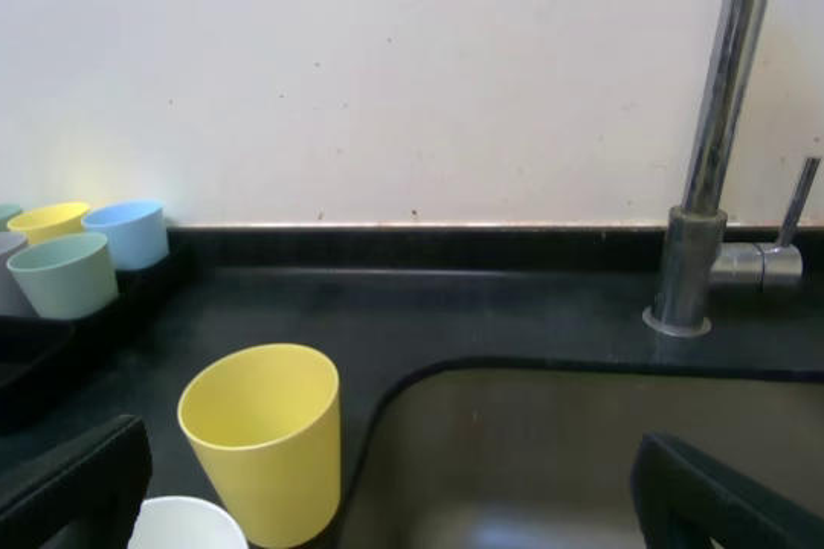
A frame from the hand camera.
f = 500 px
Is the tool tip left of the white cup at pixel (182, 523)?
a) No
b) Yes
a

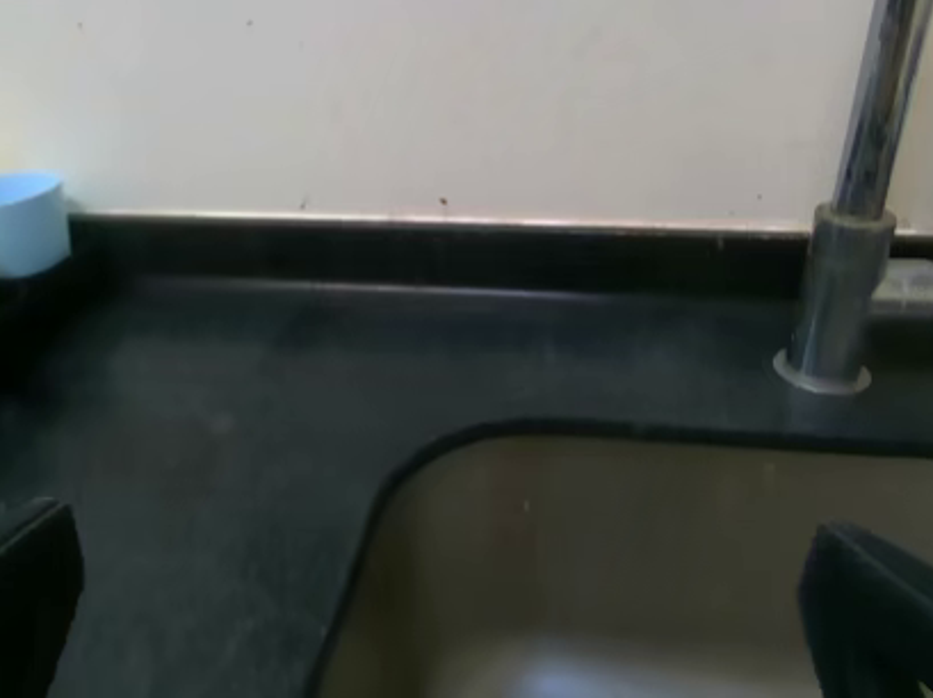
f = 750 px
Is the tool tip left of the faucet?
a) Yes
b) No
a

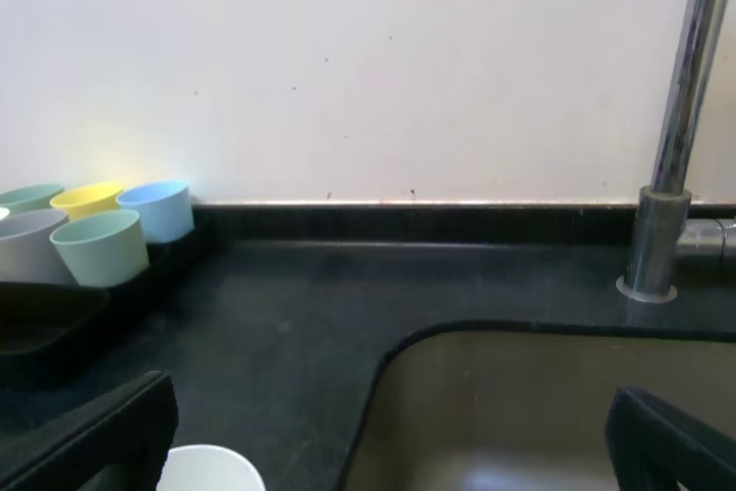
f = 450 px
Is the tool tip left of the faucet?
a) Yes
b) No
a

